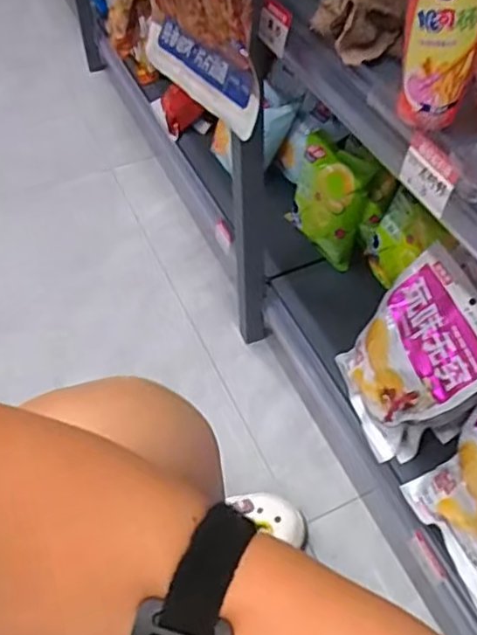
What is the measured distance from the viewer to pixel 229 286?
3.437 feet

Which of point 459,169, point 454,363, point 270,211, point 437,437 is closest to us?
point 459,169

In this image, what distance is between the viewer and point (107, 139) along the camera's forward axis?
4.233ft

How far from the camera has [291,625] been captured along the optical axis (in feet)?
0.783

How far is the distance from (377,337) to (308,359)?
8.86 inches

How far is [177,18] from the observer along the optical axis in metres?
0.644

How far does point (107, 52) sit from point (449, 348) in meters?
1.187

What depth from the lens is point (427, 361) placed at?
2.219 ft

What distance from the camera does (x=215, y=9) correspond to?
569 mm

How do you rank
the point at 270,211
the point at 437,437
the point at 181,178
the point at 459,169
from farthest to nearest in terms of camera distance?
the point at 181,178, the point at 270,211, the point at 437,437, the point at 459,169

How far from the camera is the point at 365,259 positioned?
898 millimetres

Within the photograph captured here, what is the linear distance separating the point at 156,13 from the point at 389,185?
0.369 metres

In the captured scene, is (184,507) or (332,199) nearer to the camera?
(184,507)

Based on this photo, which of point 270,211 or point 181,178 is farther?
point 181,178

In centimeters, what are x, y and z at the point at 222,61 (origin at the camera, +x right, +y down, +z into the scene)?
(-1.5, -24.6, 60.1)

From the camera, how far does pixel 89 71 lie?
157.8 cm

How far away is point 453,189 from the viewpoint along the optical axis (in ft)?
1.340

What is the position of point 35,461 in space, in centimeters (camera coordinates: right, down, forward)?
(-8.0, 5.7, 26.3)

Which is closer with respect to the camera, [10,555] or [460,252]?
[10,555]

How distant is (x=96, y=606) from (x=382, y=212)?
718 millimetres

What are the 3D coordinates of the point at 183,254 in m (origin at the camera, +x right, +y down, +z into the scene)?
(-0.096, -0.111, 1.122)

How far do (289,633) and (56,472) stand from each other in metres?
0.107

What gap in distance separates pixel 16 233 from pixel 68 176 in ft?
0.540
